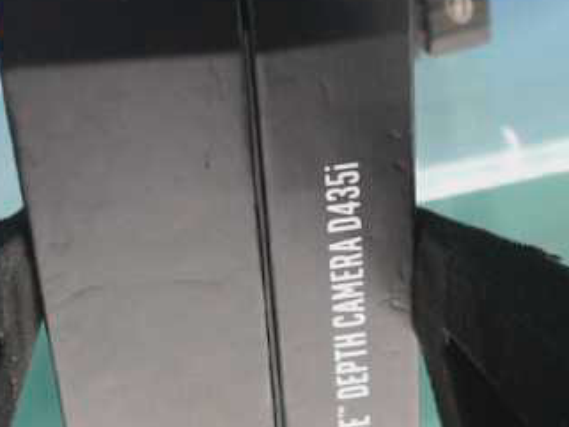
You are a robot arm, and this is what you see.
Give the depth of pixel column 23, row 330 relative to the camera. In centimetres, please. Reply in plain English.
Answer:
Close to 15.9 centimetres.
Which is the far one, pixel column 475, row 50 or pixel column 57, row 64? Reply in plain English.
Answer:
Pixel column 475, row 50.
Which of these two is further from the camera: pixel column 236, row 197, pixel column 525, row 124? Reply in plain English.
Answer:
Pixel column 525, row 124 is more distant.
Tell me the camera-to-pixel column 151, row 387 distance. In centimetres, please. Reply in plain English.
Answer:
16.6 centimetres from the camera.
